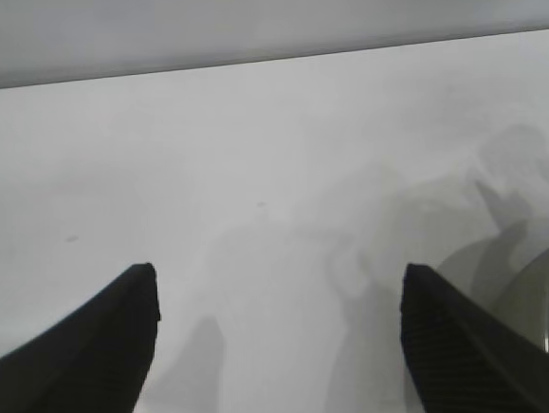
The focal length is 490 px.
Which is the more faraway one, the point at (540, 63) or the point at (395, 275)? -> point at (540, 63)
Find the depth of the point at (370, 194). Measure in cm. -> 35.2
How far does the point at (206, 220) lie from the point of view of this shot? Measure in cm. -> 29.1
What depth would a depth sensor at the camera report for the point at (258, 173)? Measure in cm. -> 32.1
